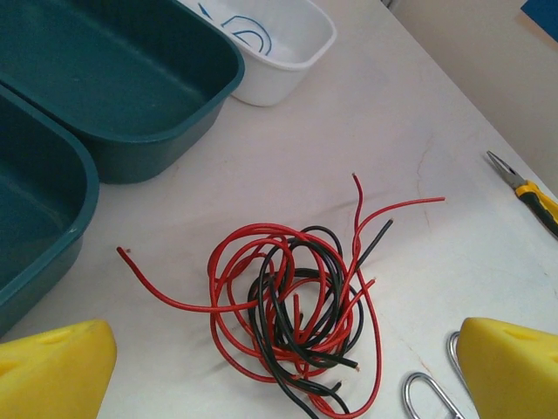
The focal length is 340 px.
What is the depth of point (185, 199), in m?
0.27
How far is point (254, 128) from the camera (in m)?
0.34
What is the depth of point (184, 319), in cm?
22.0
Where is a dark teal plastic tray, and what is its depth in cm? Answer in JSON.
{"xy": [136, 74], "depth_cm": 31.3}
